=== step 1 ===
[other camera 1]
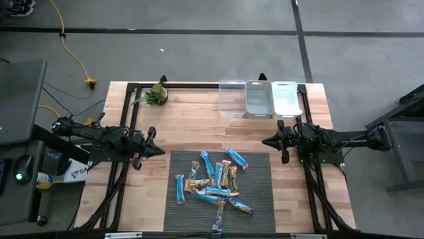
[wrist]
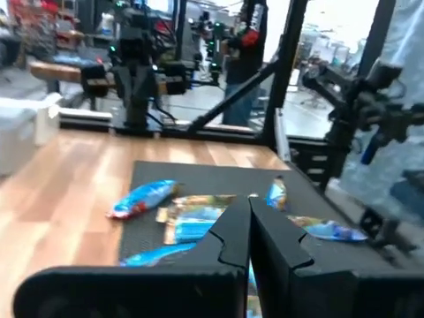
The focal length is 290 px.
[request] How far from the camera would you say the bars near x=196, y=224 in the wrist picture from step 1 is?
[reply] 38.8 cm
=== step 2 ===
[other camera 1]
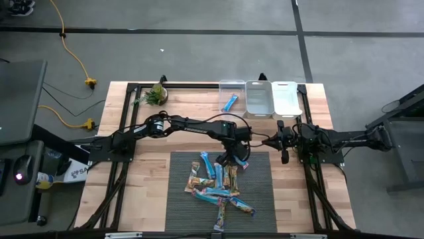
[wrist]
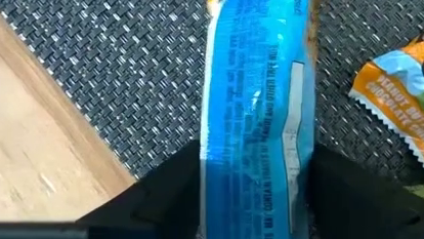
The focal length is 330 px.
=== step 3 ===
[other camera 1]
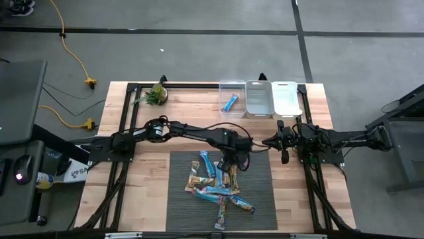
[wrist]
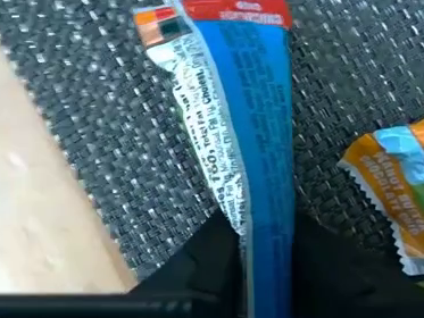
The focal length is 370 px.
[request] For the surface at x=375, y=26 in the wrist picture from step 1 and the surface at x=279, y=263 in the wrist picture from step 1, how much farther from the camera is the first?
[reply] 228.8 cm
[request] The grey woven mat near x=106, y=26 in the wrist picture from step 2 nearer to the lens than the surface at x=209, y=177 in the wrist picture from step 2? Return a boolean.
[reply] false
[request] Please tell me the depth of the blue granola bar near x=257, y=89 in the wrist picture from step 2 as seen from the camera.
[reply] 8.6 cm
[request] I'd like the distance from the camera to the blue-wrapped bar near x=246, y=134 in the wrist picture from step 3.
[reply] 8.6 cm
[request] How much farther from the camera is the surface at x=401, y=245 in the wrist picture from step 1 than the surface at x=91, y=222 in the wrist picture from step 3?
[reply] 26.8 cm
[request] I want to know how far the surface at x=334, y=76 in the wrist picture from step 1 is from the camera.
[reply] 89.1 cm
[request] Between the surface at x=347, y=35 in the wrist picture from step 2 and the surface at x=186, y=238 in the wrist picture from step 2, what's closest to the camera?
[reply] the surface at x=186, y=238 in the wrist picture from step 2
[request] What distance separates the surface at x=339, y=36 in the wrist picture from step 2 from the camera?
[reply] 11.5 cm
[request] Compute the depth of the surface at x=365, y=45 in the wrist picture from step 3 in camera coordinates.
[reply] 11.0 cm
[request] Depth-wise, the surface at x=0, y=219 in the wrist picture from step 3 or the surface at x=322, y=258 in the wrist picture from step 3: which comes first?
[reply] the surface at x=322, y=258 in the wrist picture from step 3
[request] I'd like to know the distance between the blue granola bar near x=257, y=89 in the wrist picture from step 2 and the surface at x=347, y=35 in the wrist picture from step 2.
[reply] 5.3 cm
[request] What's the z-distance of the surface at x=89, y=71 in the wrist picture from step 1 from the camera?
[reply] 53.4 cm
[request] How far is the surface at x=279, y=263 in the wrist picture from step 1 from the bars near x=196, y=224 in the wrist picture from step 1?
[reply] 33.2 cm
